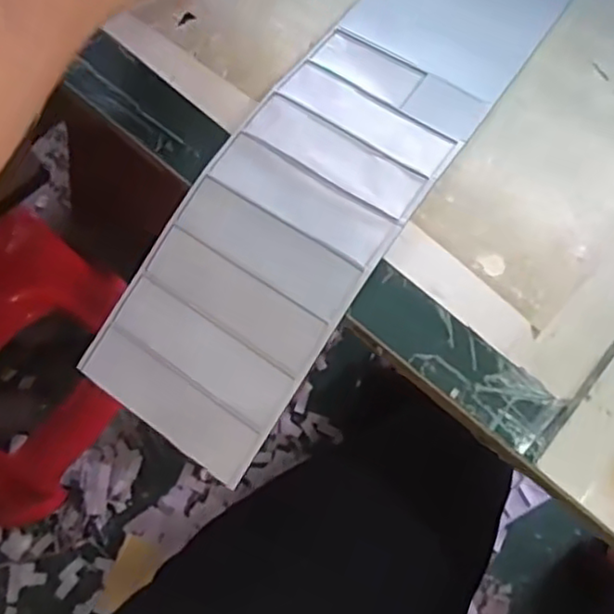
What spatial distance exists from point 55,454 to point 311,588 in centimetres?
48.7

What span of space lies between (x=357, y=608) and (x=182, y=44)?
0.492 m

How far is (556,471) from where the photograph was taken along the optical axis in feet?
1.134

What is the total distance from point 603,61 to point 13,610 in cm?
104.6

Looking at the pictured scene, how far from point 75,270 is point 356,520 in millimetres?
445

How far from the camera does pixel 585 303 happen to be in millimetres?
375

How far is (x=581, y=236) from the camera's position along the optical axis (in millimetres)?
391

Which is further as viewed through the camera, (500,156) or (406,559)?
(406,559)

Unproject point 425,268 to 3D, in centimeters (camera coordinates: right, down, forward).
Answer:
(7.1, -2.3, 38.7)

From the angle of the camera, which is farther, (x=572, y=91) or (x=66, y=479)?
(x=66, y=479)

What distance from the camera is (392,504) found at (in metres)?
0.608

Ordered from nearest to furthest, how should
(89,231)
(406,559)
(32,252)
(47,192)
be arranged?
(406,559), (32,252), (89,231), (47,192)

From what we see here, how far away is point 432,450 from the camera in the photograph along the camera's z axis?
603 mm

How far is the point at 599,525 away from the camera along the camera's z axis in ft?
1.106

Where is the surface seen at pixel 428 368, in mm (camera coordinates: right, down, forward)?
(69, 34, 369)

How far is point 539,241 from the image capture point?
39.1 centimetres

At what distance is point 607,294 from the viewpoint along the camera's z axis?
377mm

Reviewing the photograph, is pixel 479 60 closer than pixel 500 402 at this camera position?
No

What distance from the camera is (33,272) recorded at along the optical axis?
0.743 metres

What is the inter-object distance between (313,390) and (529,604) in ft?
1.469

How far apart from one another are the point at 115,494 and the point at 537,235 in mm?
852

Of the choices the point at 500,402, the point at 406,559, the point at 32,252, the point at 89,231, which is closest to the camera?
the point at 500,402

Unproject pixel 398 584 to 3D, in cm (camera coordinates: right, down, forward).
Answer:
(8.2, 24.4, 59.6)
